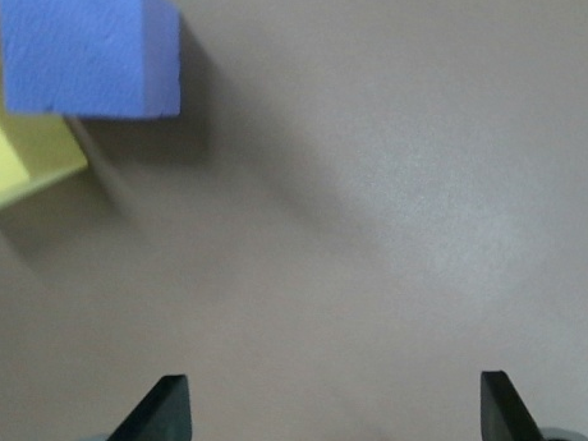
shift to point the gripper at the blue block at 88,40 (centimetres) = 11.0 to the left, 12.2 up
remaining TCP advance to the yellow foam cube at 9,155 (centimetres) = 6.4
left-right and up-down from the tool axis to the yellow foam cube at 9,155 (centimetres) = 14.8 to the left, 7.2 up
